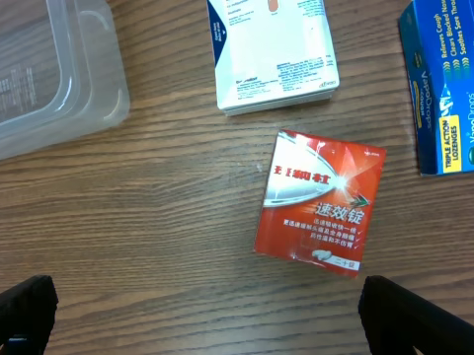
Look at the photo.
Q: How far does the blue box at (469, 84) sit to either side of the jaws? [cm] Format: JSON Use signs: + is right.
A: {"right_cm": 15.7}
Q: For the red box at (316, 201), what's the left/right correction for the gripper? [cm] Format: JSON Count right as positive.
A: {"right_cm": 7.4}
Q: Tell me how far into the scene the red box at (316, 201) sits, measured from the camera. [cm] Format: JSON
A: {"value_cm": 21.1}
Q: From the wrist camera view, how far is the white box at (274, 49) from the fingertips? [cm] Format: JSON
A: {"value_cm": 17.2}
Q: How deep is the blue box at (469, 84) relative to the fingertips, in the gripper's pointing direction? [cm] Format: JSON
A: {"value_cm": 12.3}
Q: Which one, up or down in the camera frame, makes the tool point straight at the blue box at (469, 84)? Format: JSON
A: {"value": "up"}
